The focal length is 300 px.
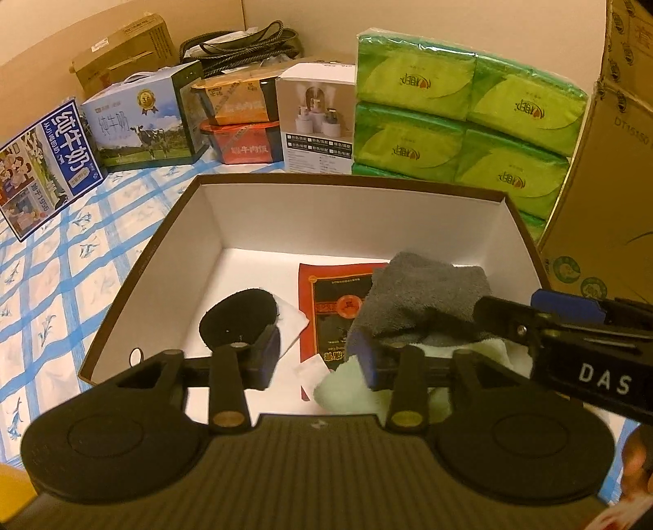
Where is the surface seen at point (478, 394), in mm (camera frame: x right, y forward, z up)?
(41, 64, -34)

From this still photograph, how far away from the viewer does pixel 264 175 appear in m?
0.311

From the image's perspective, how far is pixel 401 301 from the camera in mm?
241

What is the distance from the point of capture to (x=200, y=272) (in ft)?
1.104

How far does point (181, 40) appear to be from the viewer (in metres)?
1.072

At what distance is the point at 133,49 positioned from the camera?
2.666ft

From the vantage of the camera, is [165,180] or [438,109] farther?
[165,180]

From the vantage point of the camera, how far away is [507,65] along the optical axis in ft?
0.721

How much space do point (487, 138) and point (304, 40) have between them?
111.9 centimetres

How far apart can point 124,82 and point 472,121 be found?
692 millimetres

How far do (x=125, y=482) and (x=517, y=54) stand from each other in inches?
37.24

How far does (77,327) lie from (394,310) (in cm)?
40.0

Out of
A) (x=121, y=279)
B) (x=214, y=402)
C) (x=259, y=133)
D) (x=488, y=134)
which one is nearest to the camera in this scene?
(x=214, y=402)

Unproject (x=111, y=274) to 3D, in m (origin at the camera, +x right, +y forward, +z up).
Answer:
(-0.306, 0.378, -0.023)

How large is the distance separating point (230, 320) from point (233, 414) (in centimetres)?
25.8

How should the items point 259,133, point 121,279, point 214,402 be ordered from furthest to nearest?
point 259,133
point 121,279
point 214,402

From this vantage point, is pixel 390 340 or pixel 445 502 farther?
pixel 390 340

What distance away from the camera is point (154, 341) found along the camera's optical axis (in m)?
0.248

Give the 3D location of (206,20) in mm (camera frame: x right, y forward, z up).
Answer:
(-549, 1081, 1166)

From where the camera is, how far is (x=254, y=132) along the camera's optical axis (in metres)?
0.502

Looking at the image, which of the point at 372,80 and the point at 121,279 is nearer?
the point at 372,80

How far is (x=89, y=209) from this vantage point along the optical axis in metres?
0.505

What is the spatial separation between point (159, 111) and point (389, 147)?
0.456 metres
